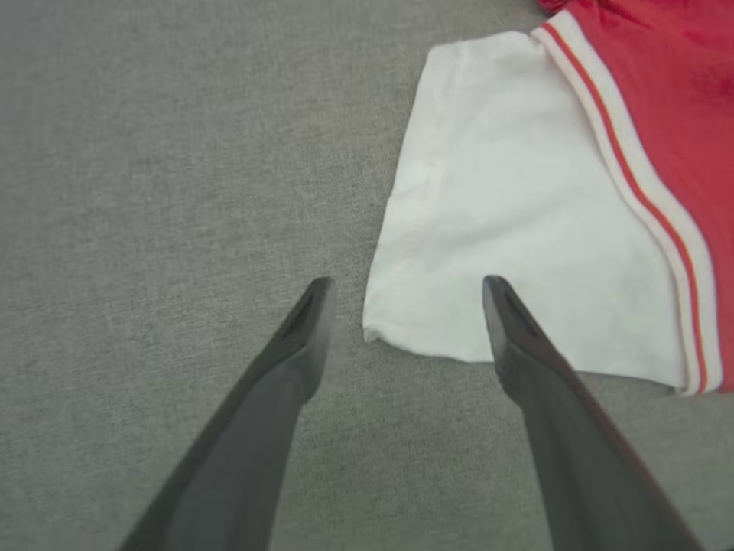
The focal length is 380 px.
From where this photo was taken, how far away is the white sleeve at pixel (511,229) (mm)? Close to 142 mm.
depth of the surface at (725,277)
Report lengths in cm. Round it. It's 13 cm away.
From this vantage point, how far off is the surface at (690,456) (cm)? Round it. Maybe 13 cm.
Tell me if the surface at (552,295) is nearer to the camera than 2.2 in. nope
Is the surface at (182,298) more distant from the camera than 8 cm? yep
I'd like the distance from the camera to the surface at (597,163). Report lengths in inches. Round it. Close to 6 in.
